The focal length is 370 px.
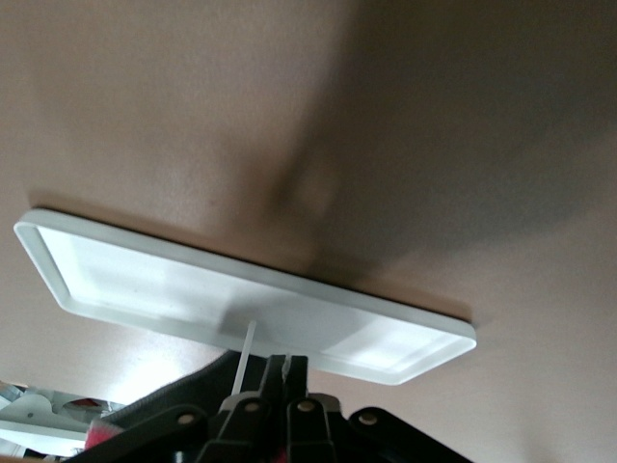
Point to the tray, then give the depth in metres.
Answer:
[125, 279], 0.212 metres

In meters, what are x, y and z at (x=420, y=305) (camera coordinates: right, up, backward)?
(0.058, -0.037, -0.199)

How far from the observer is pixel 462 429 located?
404 mm

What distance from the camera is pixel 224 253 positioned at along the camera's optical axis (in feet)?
0.59

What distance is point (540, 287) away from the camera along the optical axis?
0.17 metres

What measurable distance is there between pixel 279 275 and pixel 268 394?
6.7 cm

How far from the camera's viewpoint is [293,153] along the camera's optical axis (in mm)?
127

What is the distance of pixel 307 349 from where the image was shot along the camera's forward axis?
0.859 ft

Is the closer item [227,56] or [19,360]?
[227,56]

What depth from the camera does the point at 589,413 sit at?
30.9cm

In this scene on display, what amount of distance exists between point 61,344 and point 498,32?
0.39m

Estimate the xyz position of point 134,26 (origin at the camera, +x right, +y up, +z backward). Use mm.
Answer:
(-47, 56, -98)

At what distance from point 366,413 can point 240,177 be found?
90mm

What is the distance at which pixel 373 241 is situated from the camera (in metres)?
0.16

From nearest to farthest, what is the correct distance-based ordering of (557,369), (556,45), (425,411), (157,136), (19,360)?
(556,45), (157,136), (557,369), (425,411), (19,360)

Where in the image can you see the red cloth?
(96, 435)

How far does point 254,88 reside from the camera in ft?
0.36

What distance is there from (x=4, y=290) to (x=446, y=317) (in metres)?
0.28

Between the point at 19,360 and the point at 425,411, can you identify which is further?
the point at 19,360
